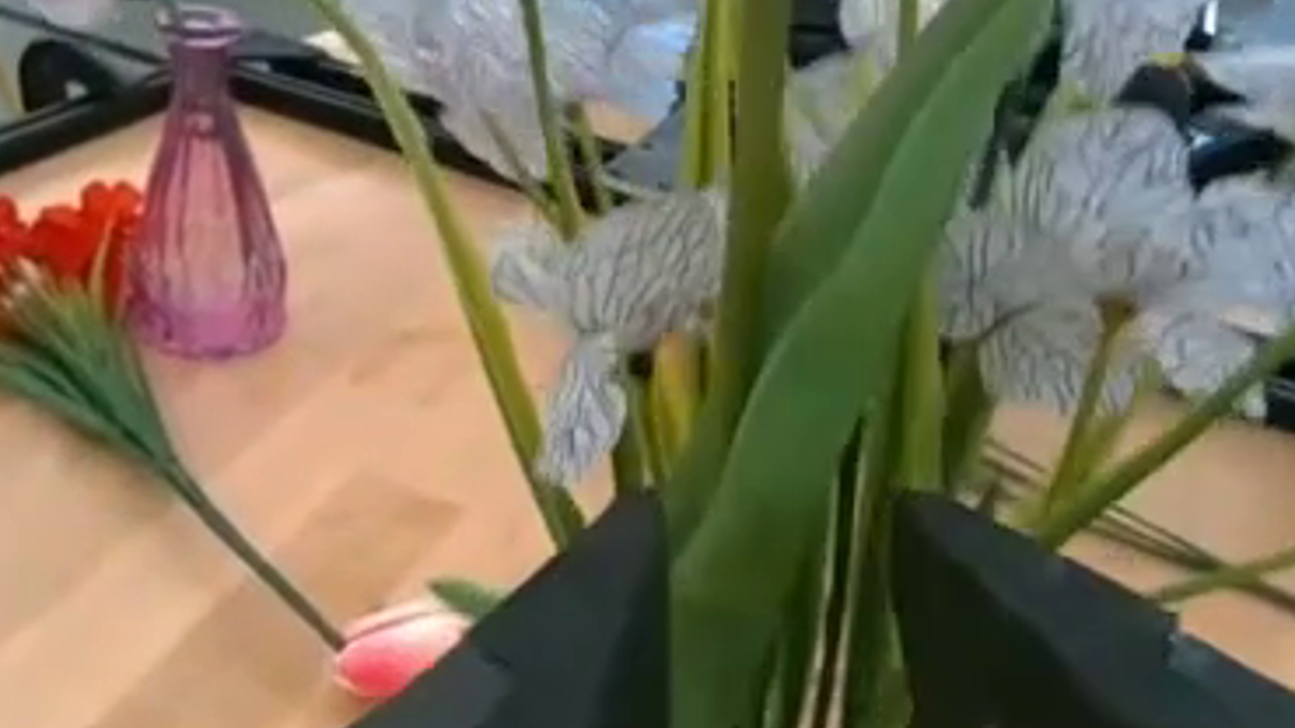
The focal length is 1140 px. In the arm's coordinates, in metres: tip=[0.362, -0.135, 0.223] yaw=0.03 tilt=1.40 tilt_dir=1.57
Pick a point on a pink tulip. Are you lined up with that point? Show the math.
Pink tulip: at (397, 645)
Where the gripper would land if lowered straight down: below the image
Gap right in the image ≈ -0.055 m
Gap up in the image ≈ 0.179 m
Image right, in the arm's axes = (cos(yaw), sin(yaw)) = (cos(0.03), sin(0.03)) = (1.000, 0.030)
Image up, in the arm's axes = (-sin(yaw), cos(yaw)) = (-0.030, 1.000)
Move = gap right × image right + gap up × image up = -0.055 × (1.000, 0.030) + 0.179 × (-0.030, 1.000) = (-0.060, 0.177) m
Target = tip + move = (0.362, -0.135) + (-0.060, 0.177) = (0.302, 0.042) m
Length of the move = √((-0.060)² + 0.177²) = 0.187 m
Lined up (within 0.02 m)? 0.187 ≥ 0.02, so no
